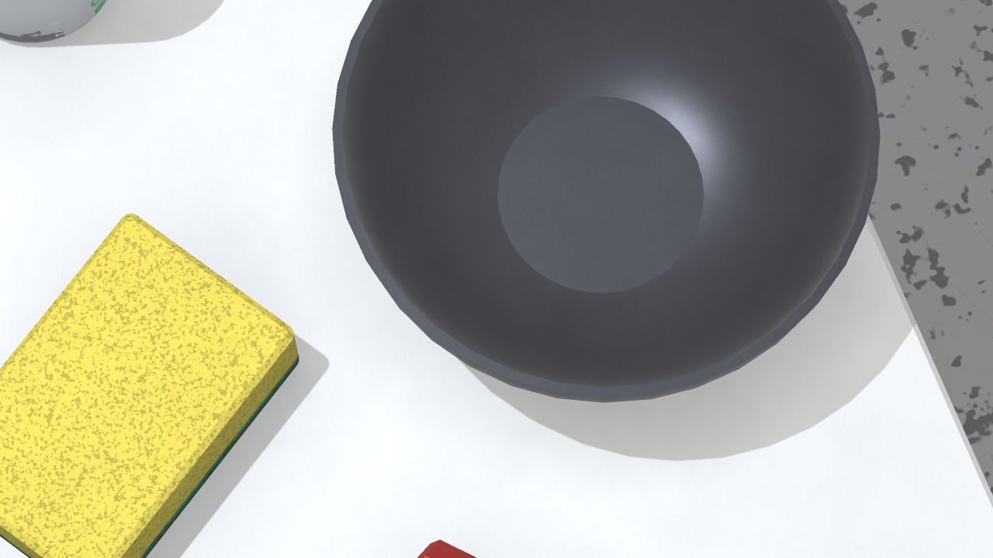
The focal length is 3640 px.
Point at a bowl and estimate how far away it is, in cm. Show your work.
Location: (606, 180)
Endpoints: (342, 201), (870, 201)
Size in the image = 870 − 342 = 528 px
Actual size ≈ 15.3 cm
Distance = focal length × actual size / size in the image = 3640 × 15.3 / 528 = 105.5 cm
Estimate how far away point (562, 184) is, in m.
1.122
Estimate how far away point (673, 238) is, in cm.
111.7
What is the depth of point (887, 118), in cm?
190.1
